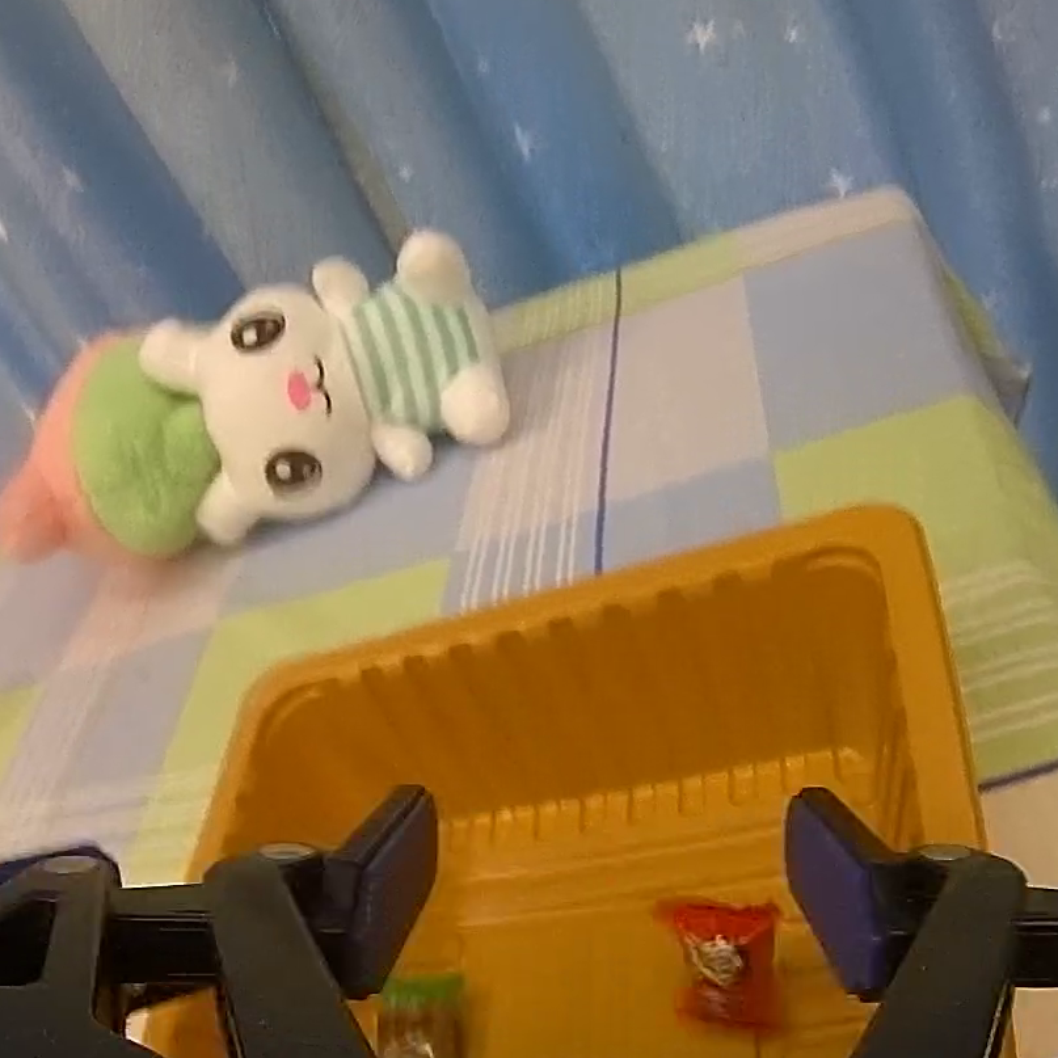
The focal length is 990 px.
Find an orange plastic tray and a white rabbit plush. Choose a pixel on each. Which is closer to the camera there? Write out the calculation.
Orange plastic tray: at (610, 745), depth ≈ 29.1 cm
White rabbit plush: at (325, 384), depth ≈ 47.2 cm
Depths: 29.1 < 47.2
Closer to the camera: orange plastic tray
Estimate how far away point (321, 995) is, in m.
0.069
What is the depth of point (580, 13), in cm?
55.6
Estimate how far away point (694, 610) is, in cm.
26.3
